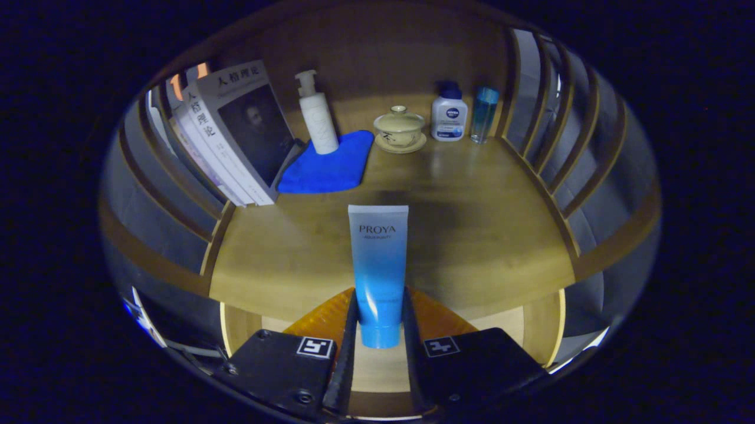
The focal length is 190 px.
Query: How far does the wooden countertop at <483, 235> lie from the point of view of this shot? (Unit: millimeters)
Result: About 204 mm
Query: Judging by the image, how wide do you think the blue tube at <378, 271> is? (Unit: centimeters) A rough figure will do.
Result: About 3 cm
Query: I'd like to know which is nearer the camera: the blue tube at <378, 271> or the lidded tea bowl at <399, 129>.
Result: The blue tube
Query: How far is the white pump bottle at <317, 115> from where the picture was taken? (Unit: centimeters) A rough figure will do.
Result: About 24 cm
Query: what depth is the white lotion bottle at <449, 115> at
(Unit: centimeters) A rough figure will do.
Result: About 25 cm
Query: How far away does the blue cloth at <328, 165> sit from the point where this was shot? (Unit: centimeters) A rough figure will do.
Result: About 29 cm
